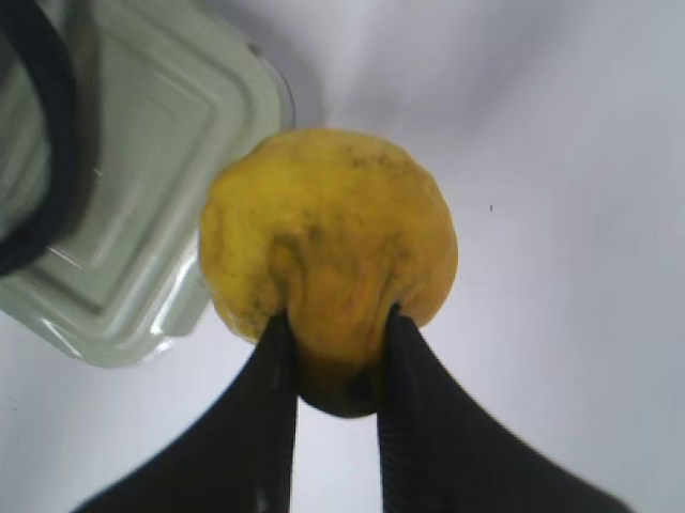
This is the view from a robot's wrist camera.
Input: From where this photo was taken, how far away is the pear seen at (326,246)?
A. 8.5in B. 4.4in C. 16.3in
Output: B
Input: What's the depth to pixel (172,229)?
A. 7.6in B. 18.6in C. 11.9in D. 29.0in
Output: A
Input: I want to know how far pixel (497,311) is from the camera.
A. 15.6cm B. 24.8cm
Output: B
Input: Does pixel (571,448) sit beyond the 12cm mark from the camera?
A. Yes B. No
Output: A
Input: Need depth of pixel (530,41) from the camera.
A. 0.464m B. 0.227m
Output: B
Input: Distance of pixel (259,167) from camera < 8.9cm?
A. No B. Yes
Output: A
